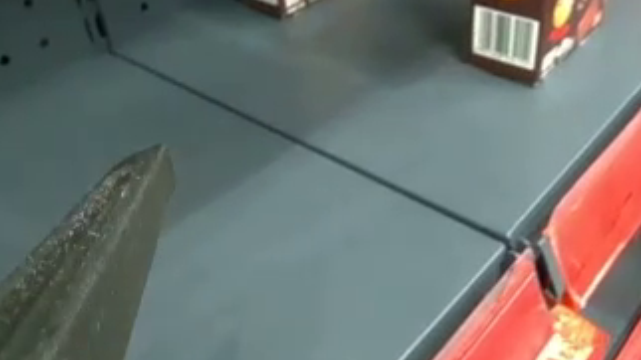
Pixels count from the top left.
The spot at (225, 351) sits 24 centimeters from the camera.
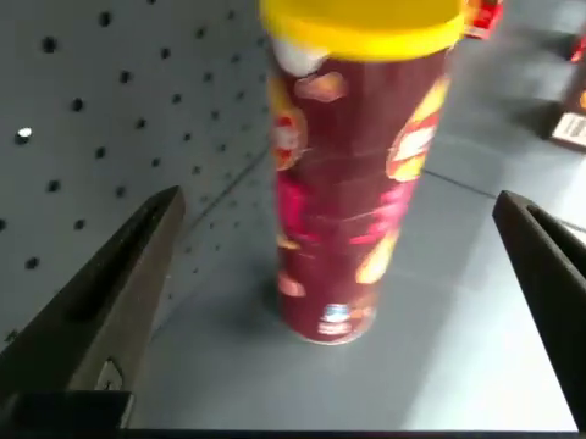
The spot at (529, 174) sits 40 centimeters from the camera.
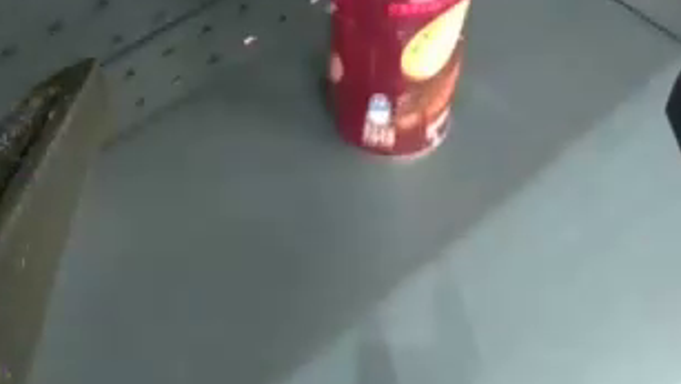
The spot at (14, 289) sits 9 centimeters from the camera.
